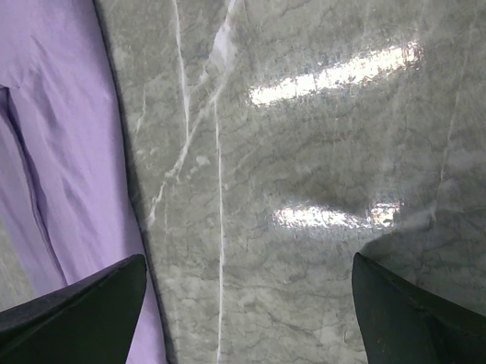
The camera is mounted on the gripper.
(1) does the tool need to go right to center on the purple fabric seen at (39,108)
Write 1 for yes and 0 for no.
Solution: 0
(2) Question for the scene: gripper goes 0.2 metres ahead in its facing direction — is the purple fabric still beyond it? Write 1 for yes and 0 for no.
Solution: 0
